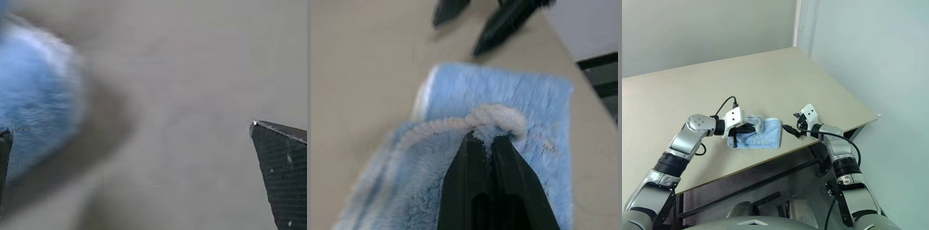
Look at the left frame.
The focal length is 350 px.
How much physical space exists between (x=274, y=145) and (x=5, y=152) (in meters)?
0.07

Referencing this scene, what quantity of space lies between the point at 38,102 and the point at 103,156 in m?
0.03

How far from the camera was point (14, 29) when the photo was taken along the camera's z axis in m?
0.12

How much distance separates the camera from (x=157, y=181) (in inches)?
4.60

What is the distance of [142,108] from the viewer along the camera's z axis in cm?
13.5

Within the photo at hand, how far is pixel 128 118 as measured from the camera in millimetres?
131

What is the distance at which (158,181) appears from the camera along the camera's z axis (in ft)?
0.38

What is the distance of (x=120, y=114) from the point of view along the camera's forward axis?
13.1 centimetres

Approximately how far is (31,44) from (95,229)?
64 millimetres

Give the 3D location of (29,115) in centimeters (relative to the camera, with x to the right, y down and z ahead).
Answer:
(-3.9, 0.0, 10.7)

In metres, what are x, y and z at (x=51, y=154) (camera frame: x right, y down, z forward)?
(-0.034, 0.013, 0.114)

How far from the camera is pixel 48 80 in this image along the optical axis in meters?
0.11

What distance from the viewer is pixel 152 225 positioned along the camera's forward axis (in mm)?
107

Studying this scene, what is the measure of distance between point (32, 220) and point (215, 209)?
5.5 centimetres

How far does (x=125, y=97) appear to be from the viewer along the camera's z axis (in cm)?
13.6

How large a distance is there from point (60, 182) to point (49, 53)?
0.141ft

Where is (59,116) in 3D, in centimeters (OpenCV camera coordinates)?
(-2.9, 0.1, 10.6)
